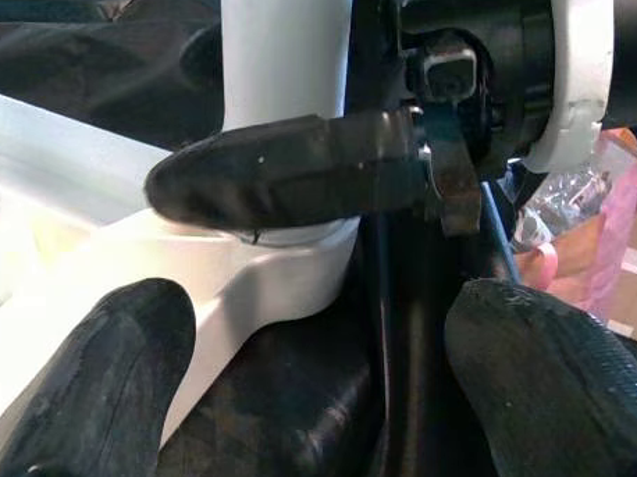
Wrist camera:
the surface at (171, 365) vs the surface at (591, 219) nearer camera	the surface at (171, 365)
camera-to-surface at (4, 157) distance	20.8 centimetres
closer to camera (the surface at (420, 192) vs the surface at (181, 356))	the surface at (181, 356)
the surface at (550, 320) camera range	7.6 centimetres
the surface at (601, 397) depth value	6.5 centimetres
